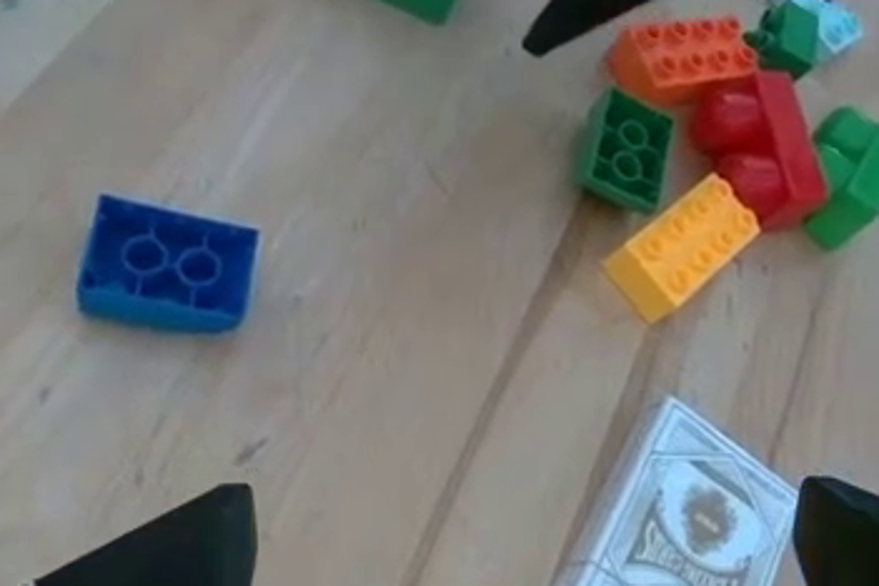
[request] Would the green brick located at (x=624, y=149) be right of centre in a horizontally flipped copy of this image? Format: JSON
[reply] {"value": "no"}
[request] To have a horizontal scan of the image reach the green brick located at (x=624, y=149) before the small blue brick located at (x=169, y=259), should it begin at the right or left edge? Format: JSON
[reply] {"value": "right"}
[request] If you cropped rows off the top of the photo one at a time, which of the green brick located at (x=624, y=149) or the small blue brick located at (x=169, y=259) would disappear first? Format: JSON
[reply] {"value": "the green brick"}
